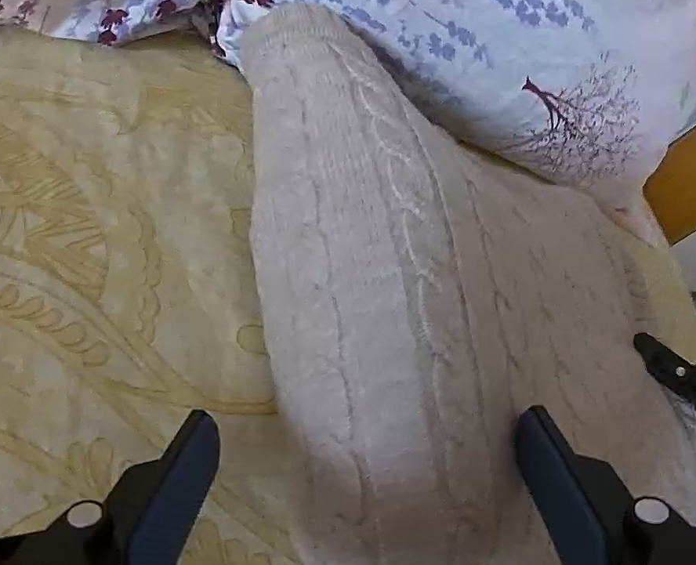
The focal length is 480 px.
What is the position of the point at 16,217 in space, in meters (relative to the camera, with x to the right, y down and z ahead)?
(-0.103, -0.021, 0.123)

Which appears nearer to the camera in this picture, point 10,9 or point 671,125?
point 10,9

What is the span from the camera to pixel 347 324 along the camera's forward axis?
0.111 m

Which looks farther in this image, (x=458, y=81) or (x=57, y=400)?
(x=458, y=81)

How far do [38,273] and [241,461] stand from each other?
81 millimetres

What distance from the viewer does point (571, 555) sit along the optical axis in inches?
2.94

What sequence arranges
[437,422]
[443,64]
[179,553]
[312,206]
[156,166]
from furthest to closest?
[443,64] > [156,166] > [312,206] > [437,422] > [179,553]

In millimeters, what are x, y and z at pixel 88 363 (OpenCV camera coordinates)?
(-72, 22, 118)

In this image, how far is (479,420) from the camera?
0.350 feet

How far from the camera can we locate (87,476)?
10.3cm

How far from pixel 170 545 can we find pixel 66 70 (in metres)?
0.174

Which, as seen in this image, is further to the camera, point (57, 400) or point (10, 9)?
point (10, 9)

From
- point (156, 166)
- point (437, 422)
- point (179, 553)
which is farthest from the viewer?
point (156, 166)

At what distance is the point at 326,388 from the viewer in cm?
10.9

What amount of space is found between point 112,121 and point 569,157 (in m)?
0.276

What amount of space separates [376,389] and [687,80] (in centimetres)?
36.4

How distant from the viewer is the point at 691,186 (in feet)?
4.368

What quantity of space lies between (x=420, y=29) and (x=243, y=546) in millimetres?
218

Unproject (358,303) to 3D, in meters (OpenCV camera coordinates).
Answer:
(0.002, 0.005, 0.112)

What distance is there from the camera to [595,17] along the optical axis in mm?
218

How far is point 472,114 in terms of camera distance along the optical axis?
0.246m

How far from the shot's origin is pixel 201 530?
0.367 ft

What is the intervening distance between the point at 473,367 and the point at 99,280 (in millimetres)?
109
